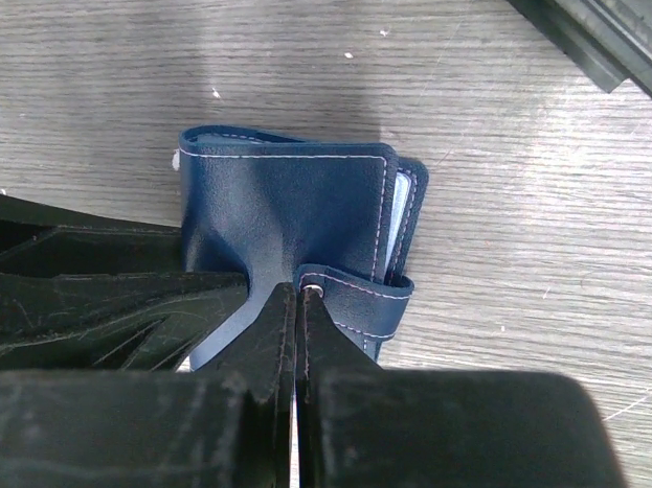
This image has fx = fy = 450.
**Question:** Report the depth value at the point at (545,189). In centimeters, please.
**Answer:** 14.6 cm.

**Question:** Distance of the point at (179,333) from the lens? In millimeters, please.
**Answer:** 140 mm.

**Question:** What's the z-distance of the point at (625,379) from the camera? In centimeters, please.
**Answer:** 17.3 cm.

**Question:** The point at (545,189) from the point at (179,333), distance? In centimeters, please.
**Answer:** 12.5 cm.

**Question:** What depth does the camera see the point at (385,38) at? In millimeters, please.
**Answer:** 134 mm.

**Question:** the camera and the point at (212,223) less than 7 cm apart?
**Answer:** Nope.

